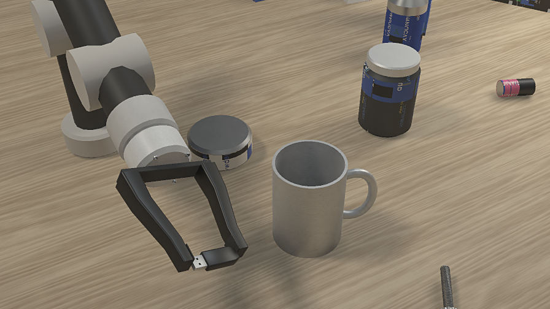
**Question:** Say the depth of the battery at (515, 87).
**Answer:** I'd estimate 87.5 cm.

**Question:** Say the depth of the can at (220, 141).
**Answer:** I'd estimate 75.1 cm.

**Question:** Say the depth of the bolt at (446, 287).
**Answer:** I'd estimate 59.3 cm.

**Question:** Say the depth of the mug at (313, 207).
**Answer:** I'd estimate 59.6 cm.

**Question:** Say the depth of the point at (502, 82).
**Answer:** I'd estimate 87.7 cm.

